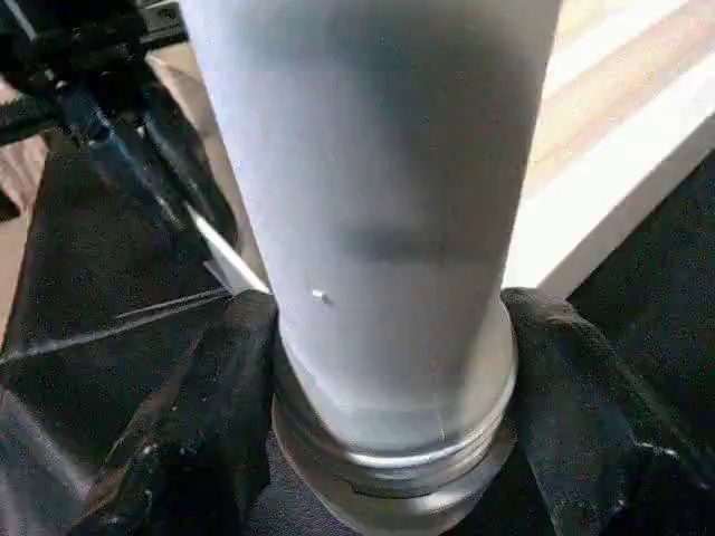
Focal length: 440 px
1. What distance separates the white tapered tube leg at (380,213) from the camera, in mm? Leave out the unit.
55
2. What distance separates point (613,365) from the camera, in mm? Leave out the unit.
70
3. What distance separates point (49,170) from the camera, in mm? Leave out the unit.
225
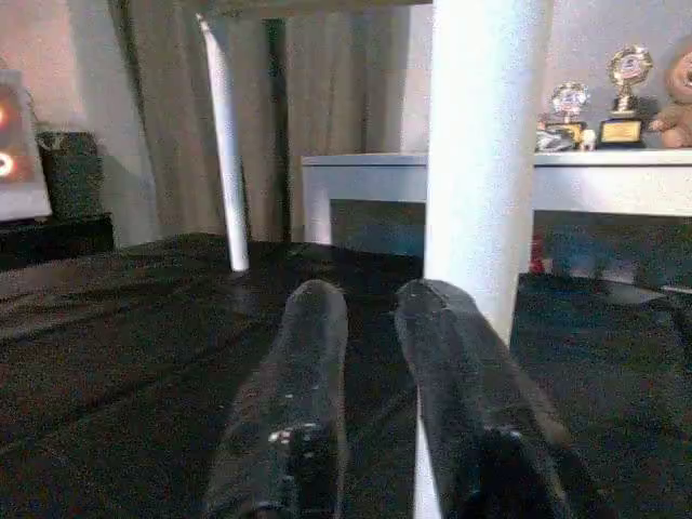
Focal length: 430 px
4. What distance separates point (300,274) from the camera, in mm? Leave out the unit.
615
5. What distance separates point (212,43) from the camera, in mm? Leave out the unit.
515
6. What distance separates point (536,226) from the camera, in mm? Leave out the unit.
596
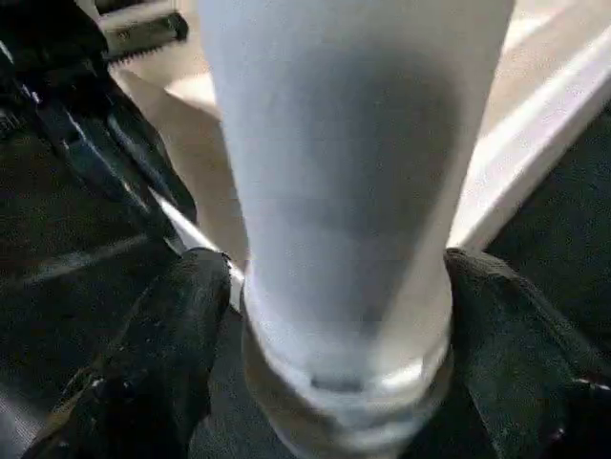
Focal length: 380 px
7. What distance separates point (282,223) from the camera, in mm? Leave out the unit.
60
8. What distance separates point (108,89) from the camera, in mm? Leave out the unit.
174
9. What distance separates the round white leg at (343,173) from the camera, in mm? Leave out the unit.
51
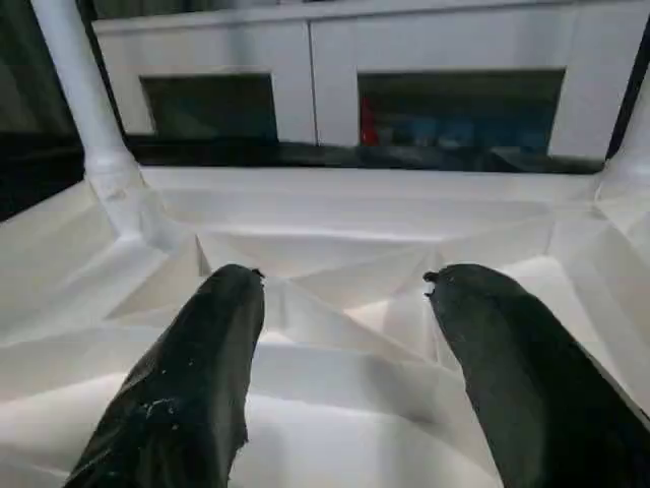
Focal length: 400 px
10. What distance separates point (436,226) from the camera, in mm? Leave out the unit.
317
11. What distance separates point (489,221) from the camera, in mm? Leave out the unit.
311
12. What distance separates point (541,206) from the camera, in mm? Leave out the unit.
299
